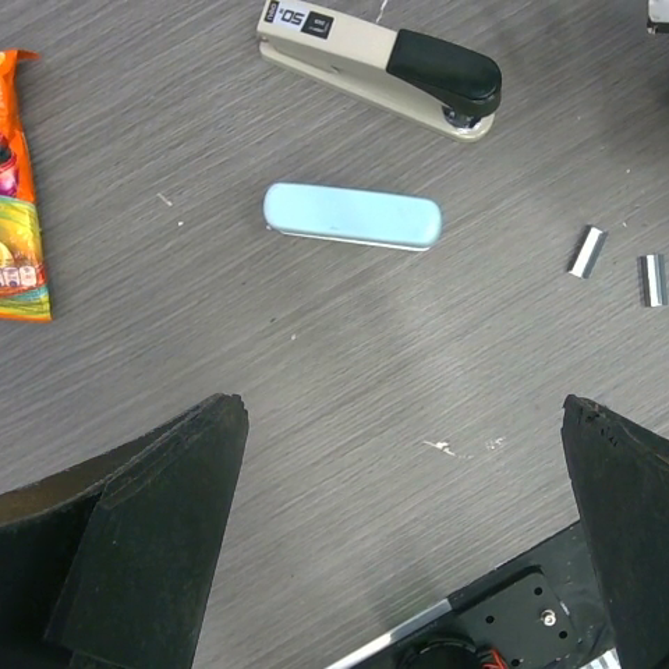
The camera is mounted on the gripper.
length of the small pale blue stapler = 104 millimetres
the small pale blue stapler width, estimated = 29 millimetres
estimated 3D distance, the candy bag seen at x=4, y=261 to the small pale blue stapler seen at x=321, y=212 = 192 millimetres
